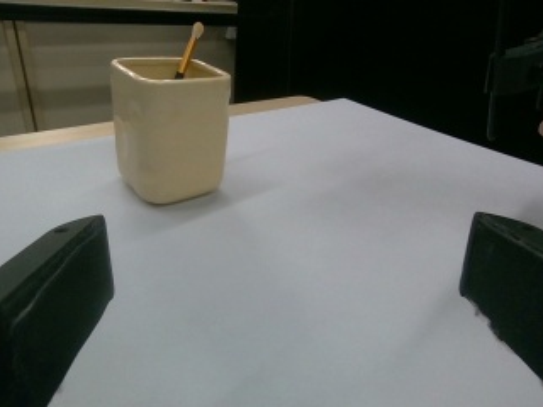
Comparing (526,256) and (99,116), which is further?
(99,116)

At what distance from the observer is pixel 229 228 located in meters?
0.301

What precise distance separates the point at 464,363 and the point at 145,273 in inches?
8.00

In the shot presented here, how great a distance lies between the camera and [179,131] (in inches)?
11.03

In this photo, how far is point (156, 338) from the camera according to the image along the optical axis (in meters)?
0.201

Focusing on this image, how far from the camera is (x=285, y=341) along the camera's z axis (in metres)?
0.213

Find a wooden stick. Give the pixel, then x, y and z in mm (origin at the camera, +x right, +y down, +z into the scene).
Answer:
(189, 50), at (-75, -140, 329)

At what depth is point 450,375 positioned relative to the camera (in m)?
0.212

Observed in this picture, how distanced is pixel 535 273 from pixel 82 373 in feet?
0.628

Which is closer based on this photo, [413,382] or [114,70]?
[413,382]

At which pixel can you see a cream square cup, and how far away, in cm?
(170, 128), 27.4 cm

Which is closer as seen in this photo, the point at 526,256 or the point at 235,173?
the point at 526,256

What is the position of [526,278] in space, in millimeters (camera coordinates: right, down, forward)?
(50, 15, 75)

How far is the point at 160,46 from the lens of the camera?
60.31 inches

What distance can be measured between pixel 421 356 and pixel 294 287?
8.6 centimetres

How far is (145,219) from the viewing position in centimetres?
29.3

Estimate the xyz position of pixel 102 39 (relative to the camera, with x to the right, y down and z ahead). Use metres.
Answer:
(-0.647, -0.627, 1.355)

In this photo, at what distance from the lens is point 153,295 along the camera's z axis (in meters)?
0.226

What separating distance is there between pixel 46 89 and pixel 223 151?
1305mm
